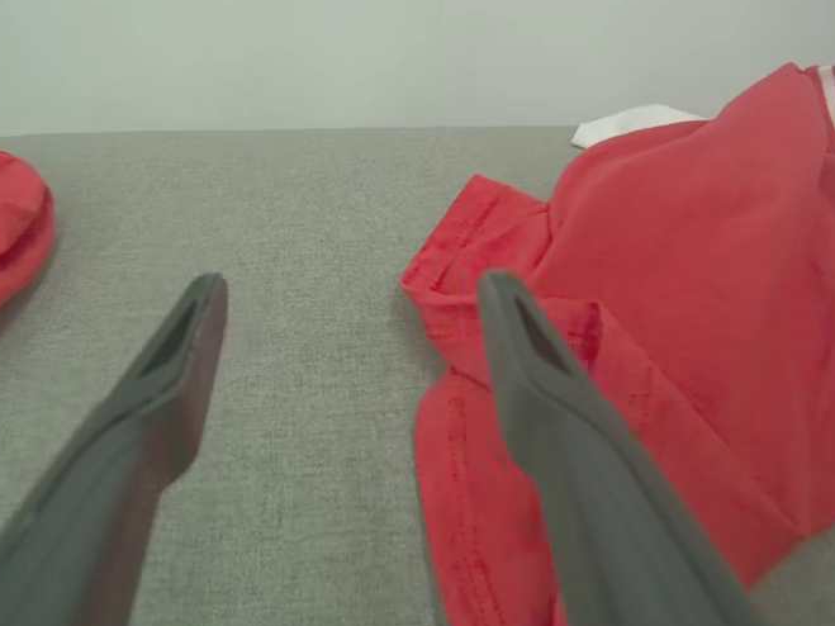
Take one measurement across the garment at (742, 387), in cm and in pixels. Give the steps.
True size ≈ 19.5 cm
Opposite edges: (587, 150), (830, 522)
Size in pixels = sqrt((830 - 587)^2 + (522 - 150)^2) = 444 px
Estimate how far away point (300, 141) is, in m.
0.44
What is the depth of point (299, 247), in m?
0.31
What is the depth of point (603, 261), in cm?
24.0
